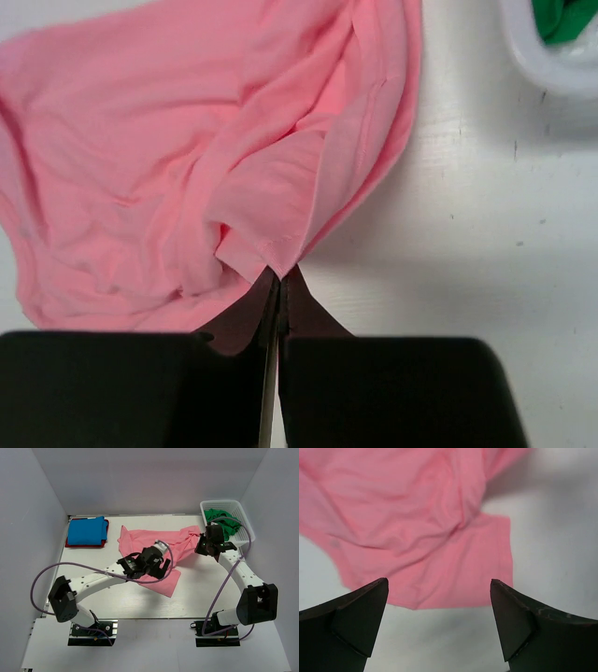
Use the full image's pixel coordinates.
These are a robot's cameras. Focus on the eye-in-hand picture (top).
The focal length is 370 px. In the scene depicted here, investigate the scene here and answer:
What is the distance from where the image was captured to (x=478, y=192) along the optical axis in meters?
0.28

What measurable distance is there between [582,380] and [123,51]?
1.588 ft

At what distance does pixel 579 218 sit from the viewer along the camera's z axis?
260mm

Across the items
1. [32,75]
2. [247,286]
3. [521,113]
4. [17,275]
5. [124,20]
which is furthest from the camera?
[17,275]

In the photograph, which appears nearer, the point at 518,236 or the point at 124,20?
the point at 518,236

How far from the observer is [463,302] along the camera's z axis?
11.31 inches

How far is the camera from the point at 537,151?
10.41 inches

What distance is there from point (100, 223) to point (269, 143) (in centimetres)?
20.2

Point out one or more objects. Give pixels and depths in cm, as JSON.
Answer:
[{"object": "white plastic lattice basket", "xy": [547, 67], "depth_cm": 17.1}]

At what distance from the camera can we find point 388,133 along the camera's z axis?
0.902 feet

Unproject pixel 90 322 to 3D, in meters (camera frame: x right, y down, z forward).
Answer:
(-0.226, 0.101, 0.393)

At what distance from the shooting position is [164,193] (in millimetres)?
349

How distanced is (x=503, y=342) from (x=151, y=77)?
15.07 inches

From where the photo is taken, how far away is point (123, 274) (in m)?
0.36

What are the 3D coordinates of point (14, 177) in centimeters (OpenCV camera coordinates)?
(-31.3, -5.8, 39.8)

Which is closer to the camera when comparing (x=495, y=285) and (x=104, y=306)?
(x=495, y=285)

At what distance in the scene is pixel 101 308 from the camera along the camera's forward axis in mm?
383

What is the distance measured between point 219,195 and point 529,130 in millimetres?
237
